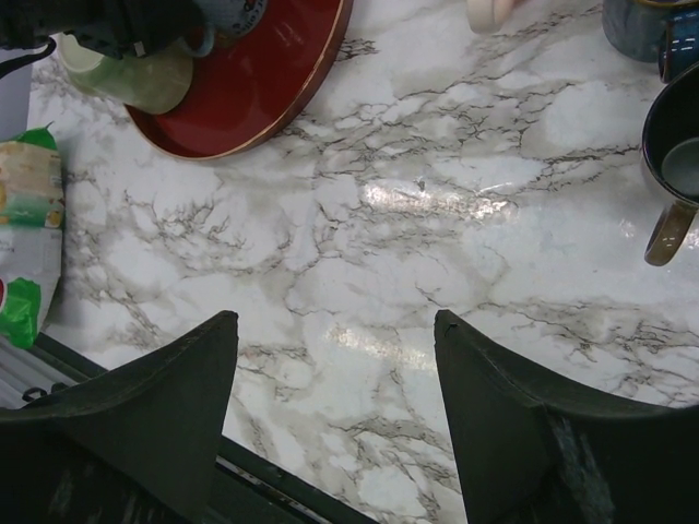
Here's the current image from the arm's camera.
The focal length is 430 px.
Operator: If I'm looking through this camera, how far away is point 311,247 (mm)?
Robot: 378 millimetres
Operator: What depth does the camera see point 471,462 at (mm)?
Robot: 103 millimetres
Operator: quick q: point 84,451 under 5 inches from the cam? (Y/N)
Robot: Y
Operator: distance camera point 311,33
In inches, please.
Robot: 14.6 inches
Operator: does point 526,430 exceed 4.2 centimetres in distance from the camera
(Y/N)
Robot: Y
